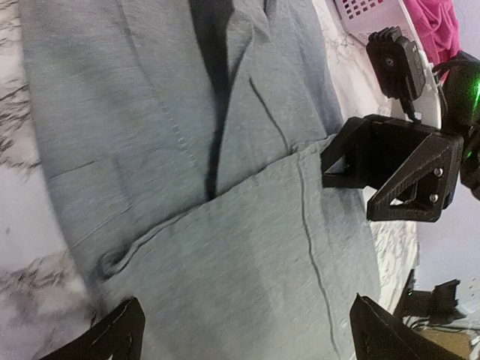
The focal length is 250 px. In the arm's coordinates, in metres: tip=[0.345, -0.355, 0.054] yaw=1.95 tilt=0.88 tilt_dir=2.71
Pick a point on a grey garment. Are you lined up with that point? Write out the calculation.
Grey garment: at (253, 275)
Spot straight below the gripper: (202, 297)
Offset right in the picture ≈ 0.035 m
Offset up in the picture ≈ 0.007 m
Picture right, in the arm's axes = (cos(yaw), sin(yaw)) = (cos(1.95), sin(1.95)) = (-0.370, 0.929)
Picture up, in the arm's axes = (-sin(yaw), cos(yaw)) = (-0.929, -0.370)
Move = offset right * picture right + offset up * picture up = 0.035 * (-0.370, 0.929) + 0.007 * (-0.929, -0.370) = (-0.019, 0.030) m
Target = tip + move = (0.345, -0.355) + (-0.019, 0.030) = (0.326, -0.325) m
Length of the move = sqrt((-0.019)^2 + 0.030^2) = 0.036 m
Lined up (within 0.02 m)? 0.036 >= 0.02, so no
